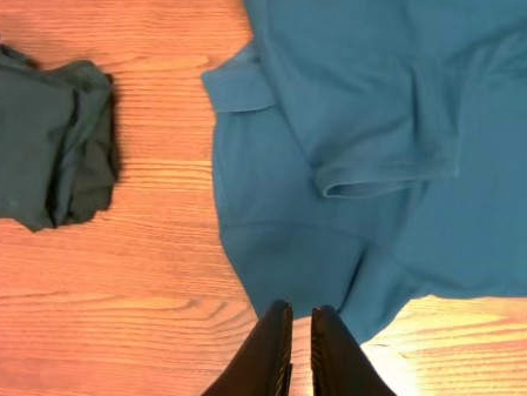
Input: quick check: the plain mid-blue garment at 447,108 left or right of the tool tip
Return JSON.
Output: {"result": "right"}
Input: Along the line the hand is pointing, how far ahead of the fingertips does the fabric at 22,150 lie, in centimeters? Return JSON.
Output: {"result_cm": 28.8}
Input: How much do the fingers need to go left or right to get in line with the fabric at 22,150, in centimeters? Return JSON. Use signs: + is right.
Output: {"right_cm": -28.6}
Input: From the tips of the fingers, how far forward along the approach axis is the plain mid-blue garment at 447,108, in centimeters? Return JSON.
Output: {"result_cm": 34.7}
